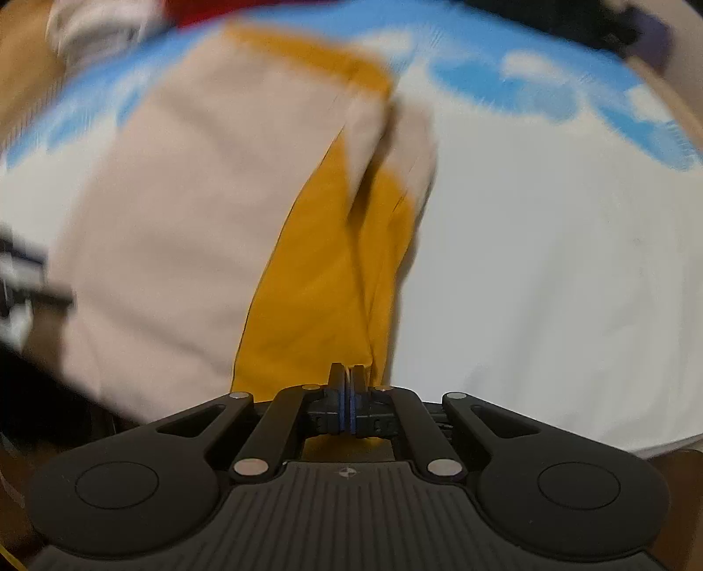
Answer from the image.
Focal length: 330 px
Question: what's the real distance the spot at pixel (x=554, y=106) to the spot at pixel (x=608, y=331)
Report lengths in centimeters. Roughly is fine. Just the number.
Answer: 36

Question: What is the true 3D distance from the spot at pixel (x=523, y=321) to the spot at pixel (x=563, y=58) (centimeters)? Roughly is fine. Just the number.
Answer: 68

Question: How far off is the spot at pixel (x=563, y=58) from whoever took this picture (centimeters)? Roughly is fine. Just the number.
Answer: 47

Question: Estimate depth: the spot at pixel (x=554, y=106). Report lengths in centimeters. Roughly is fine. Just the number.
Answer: 37

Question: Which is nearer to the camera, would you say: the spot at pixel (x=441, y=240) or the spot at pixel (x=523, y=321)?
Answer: spot at pixel (x=523, y=321)

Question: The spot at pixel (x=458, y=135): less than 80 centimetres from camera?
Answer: yes

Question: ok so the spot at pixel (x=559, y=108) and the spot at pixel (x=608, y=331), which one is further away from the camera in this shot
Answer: spot at pixel (x=559, y=108)

